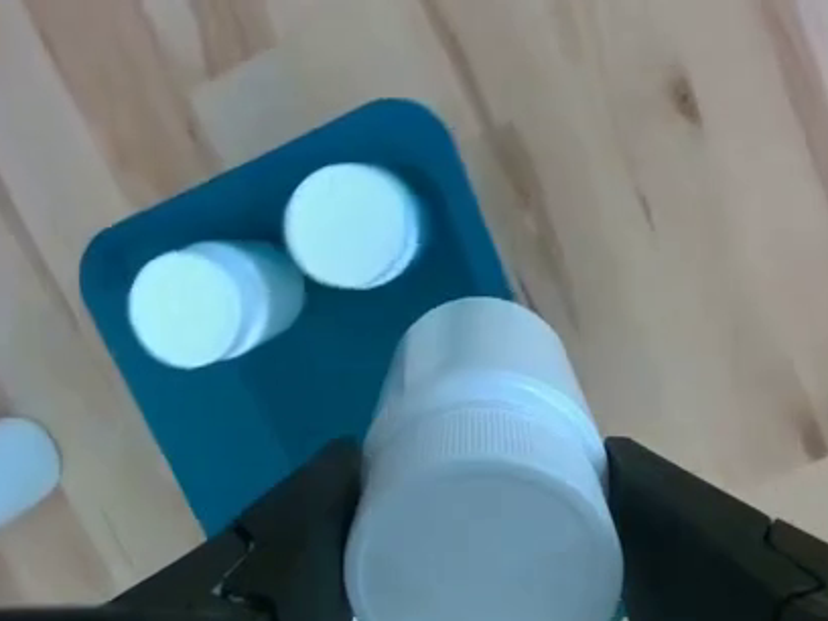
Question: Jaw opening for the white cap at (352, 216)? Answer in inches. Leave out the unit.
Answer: 1.6

